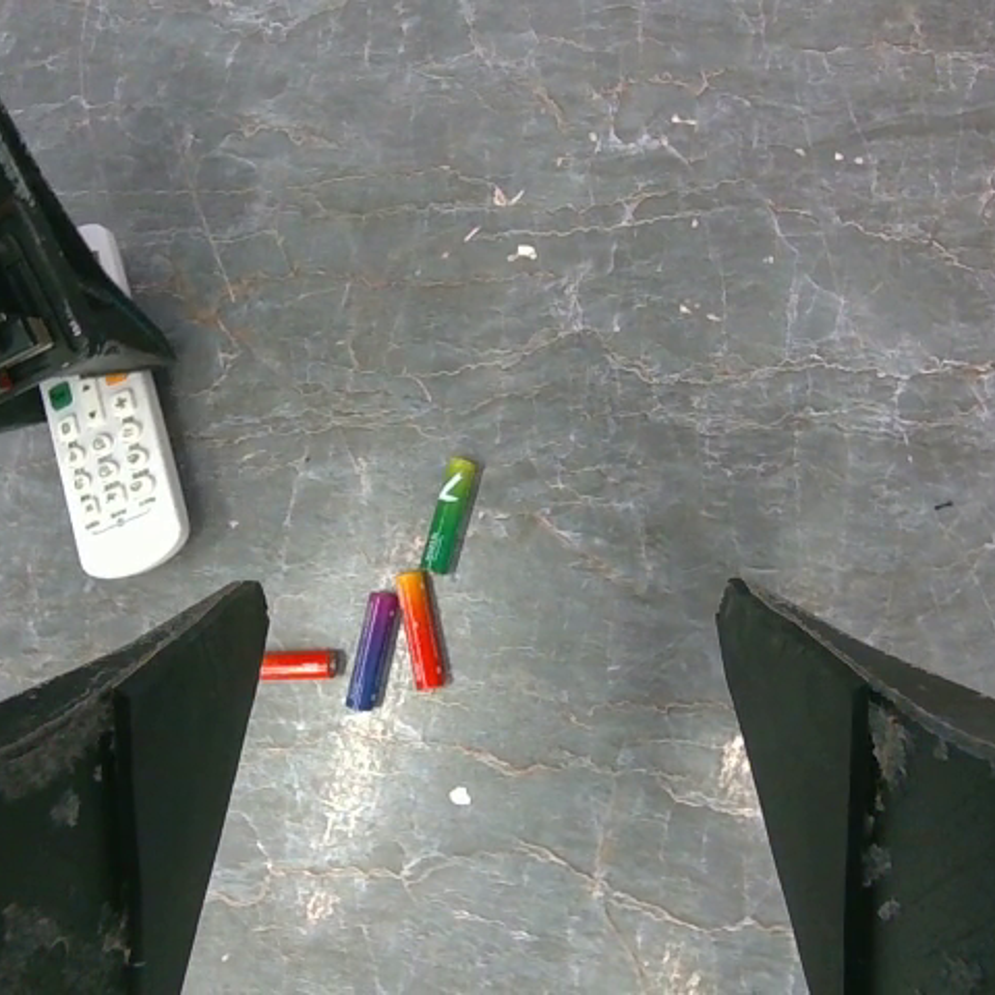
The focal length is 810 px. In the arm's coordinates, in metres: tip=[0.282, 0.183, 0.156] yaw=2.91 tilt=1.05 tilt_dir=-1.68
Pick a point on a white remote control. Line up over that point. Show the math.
White remote control: at (104, 419)
Going straight down, the gripper lands at: (577, 610)
Error right in the image ≈ -0.178 m
Error up in the image ≈ 0.075 m
Image right, in the arm's axes = (cos(yaw), sin(yaw)) = (cos(2.91), sin(2.91)) = (-0.973, 0.230)
Image up, in the arm's axes = (-sin(yaw), cos(yaw)) = (-0.230, -0.973)
Move = error right × image right + error up × image up = -0.178 × (-0.973, 0.230) + 0.075 × (-0.230, -0.973) = (0.156, -0.114) m
Target = tip + move = (0.282, 0.183) + (0.156, -0.114) = (0.438, 0.069) m
Distance to move = √(0.156² + (-0.114)²) = 0.193 m
Lined up before moving (within 0.02 m)? 0.193 ≥ 0.02, so no
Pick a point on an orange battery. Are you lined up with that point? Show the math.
Orange battery: at (285, 664)
Going straight down, the gripper lands at: (577, 610)
Error right in the image ≈ -0.108 m
Error up in the image ≈ -0.018 m
Image right, in the arm's axes = (cos(yaw), sin(yaw)) = (cos(2.91), sin(2.91)) = (-0.973, 0.230)
Image up, in the arm's axes = (-sin(yaw), cos(yaw)) = (-0.230, -0.973)
Move = error right × image right + error up × image up = -0.108 × (-0.973, 0.230) + (-0.018) × (-0.230, -0.973) = (0.109, -0.007) m
Target = tip + move = (0.282, 0.183) + (0.109, -0.007) = (0.391, 0.176) m
Distance to move = √(0.109² + (-0.007)²) = 0.109 m
Lined up (within 0.02 m)? 0.109 ≥ 0.02, so no
